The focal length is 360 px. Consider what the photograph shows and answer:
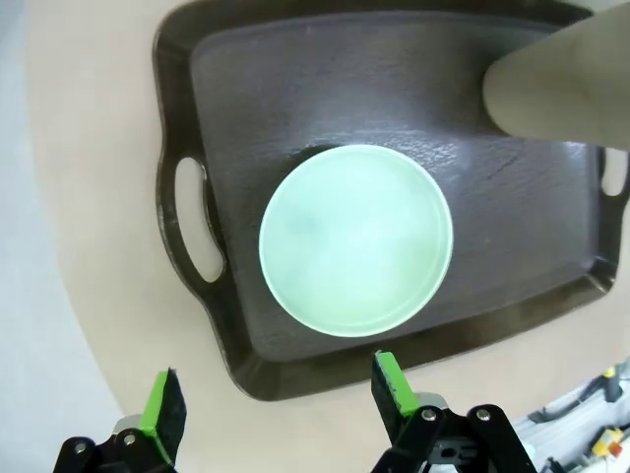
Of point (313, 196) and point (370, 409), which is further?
point (370, 409)

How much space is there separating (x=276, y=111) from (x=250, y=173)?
0.150ft

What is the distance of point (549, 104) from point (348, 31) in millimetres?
142

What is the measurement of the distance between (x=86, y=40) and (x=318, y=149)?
198 mm

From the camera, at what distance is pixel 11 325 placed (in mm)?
262

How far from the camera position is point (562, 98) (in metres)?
0.15

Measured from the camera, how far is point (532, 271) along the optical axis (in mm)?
281

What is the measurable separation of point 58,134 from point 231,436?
0.30 metres

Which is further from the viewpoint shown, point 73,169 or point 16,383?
point 16,383

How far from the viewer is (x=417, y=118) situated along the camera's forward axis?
238 mm

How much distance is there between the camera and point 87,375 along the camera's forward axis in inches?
11.12

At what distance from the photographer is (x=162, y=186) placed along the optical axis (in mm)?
207

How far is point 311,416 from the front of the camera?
0.988 feet

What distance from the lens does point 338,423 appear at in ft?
1.01

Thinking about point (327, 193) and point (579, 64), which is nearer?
point (579, 64)

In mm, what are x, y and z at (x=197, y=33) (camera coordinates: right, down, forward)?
(-74, -142, 205)

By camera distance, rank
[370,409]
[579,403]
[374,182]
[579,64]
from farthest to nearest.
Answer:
1. [579,403]
2. [370,409]
3. [374,182]
4. [579,64]

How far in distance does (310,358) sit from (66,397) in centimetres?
26.0

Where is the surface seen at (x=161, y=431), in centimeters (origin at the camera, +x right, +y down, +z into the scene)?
(-5.2, 6.7, 10.8)

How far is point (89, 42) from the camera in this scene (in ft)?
0.66

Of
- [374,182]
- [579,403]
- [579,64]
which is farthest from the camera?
[579,403]

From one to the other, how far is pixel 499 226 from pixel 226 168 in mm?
218

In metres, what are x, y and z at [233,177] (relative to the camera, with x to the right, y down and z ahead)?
(-0.050, -0.045, 0.238)
